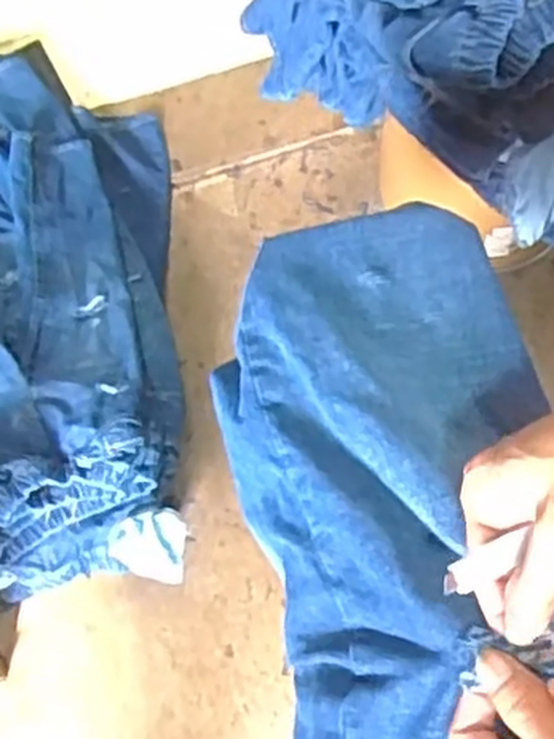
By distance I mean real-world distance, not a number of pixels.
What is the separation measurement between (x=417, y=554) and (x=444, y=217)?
0.226 meters

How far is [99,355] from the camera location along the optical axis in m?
1.349

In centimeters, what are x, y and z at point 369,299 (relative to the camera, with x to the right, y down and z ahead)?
(5.7, -4.2, 54.7)

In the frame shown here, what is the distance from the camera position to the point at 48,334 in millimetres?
1367

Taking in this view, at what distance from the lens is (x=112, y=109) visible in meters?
1.708

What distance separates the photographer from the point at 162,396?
139.3 centimetres

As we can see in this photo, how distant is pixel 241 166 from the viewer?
5.499ft

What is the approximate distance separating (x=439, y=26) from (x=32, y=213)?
0.878 metres

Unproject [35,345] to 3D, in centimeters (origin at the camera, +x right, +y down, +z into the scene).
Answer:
(-35.9, -3.4, 134.8)

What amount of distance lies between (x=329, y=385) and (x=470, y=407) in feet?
0.281

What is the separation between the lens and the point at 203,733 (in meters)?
1.315

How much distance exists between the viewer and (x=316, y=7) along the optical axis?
1078 millimetres

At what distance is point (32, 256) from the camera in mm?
1441

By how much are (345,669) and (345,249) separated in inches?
10.05

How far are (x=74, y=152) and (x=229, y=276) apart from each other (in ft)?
1.122

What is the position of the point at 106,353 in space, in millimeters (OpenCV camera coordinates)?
(-256, -22, 1352)

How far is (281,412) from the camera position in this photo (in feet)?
1.710
